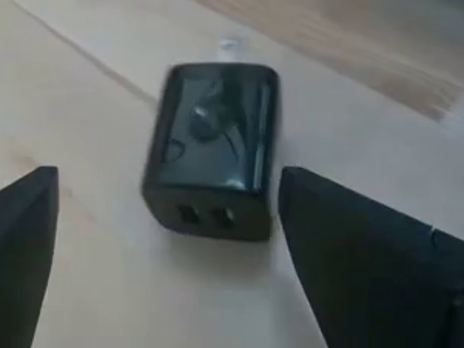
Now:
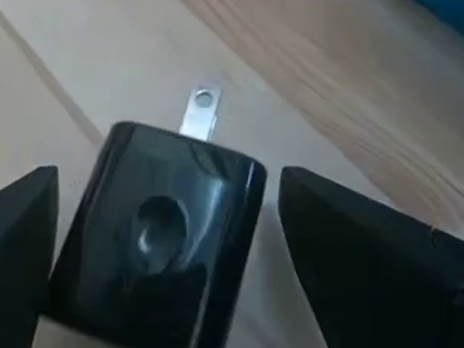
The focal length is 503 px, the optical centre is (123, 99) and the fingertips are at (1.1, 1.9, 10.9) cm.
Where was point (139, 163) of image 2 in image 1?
[191, 87]
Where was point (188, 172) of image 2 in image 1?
[224, 84]
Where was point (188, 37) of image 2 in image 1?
[214, 27]
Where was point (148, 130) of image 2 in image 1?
[193, 67]
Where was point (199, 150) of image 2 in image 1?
[229, 70]
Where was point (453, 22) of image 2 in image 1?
out of view
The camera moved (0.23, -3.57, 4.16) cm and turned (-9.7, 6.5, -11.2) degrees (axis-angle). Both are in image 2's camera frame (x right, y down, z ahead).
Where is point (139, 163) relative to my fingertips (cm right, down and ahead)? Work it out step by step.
Same point in image 1: (191, 87)
Lens distortion: small
Without the rotation = (191, 87) rotated by (9.7, -6.5, 11.2) degrees = (144, 10)
Shift in y = 10 − 163 = -153 px
Pixels from centre = 10 − 99 = -89 px
Depth = (focal length × move down − pixels from centre × move ahead) / shift = (503 × (-3.57) − (-89) × 4.16) / (-153) = (-1795.71 − (-370.24)) / (-153) = -1425.47 / (-153) = 9.3 cm
Right of the camera = (x − centre x) × depth / focal length = (139 − 123) × 9.3 / 503 = 0.3 cm
Down from the camera = (y − centre y) × depth / focal length = (163 − 99) × 9.3 / 503 = 1.2 cm
Offset = (right, down, depth) − fingertips = (0.3, 1.2, 9.3) − (1.1, 1.9, 10.9) = (-0.8, -0.7, -1.6) cm
Between the fingers? maybe
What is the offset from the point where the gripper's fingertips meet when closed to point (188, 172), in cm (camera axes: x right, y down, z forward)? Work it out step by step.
Same point in image 1: (224, 84)
Lens distortion: small
Without the rotation = (224, 84) rotated by (9.7, -6.5, 11.2) degrees = (176, 13)
Shift in y = 13 − 172 = -159 px
Pixels from centre = 13 − 99 = -86 px
Depth = (focal length × move down − pixels from centre × move ahead) / shift = (503 × (-3.57) − (-86) × 4.16) / (-159) = (-1795.71 − (-357.76)) / (-159) = -1437.95 / (-159) = 9.0 cm
Right of the camera = (x − centre x) × depth / focal length = (188 − 123) × 9.0 / 503 = 1.2 cm
Down from the camera = (y − centre y) × depth / focal length = (172 − 99) × 9.0 / 503 = 1.3 cm
Offset = (right, down, depth) − fingertips = (1.2, 1.3, 9.0) − (1.1, 1.9, 10.9) = (0.1, -0.6, -1.9) cm
Between the fingers? maybe
